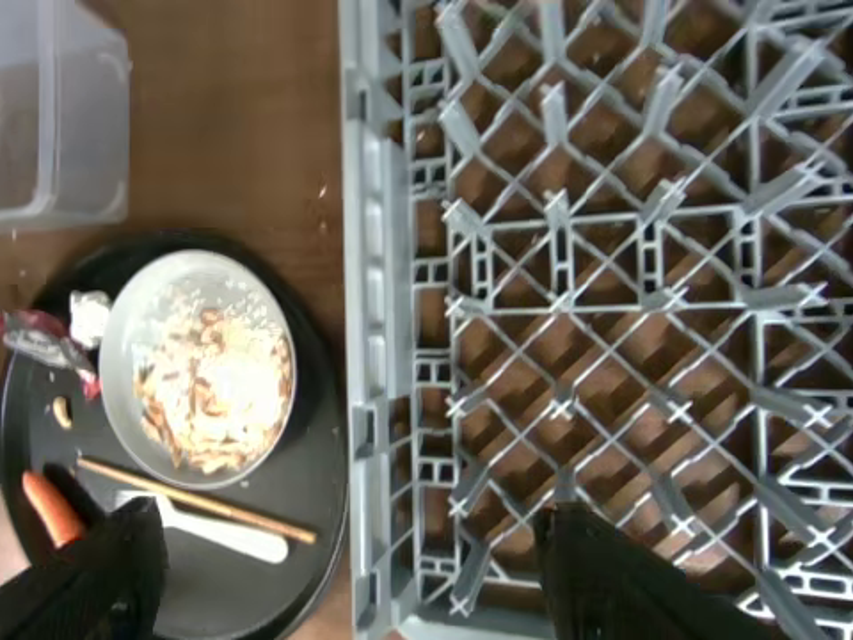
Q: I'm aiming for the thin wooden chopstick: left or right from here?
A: left
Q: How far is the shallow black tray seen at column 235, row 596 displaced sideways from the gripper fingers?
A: left by 10 cm
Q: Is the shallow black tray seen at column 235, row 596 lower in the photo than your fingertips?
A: yes
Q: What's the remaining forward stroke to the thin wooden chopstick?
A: approximately 29 cm
